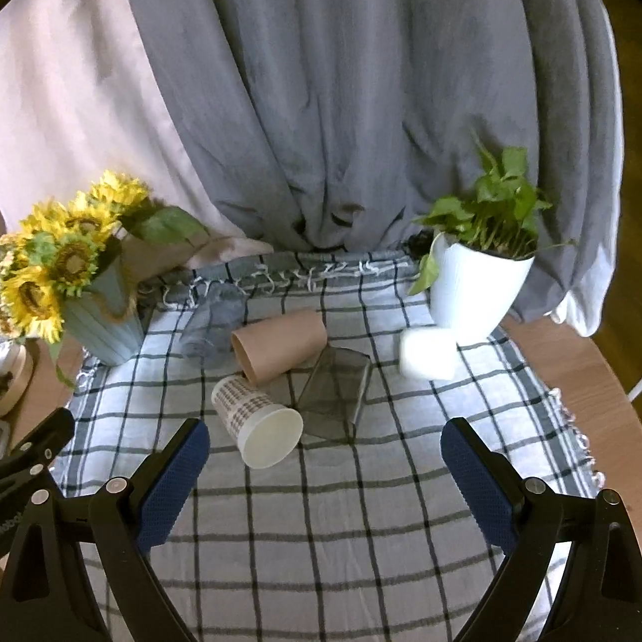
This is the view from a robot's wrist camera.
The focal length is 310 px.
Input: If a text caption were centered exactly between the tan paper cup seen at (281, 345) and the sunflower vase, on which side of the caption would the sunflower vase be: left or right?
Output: left
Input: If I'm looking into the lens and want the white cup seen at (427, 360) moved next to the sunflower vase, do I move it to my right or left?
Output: right
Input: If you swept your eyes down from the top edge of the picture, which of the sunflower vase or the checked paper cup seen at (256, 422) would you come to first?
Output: the sunflower vase
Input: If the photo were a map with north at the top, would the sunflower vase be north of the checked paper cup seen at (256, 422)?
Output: yes
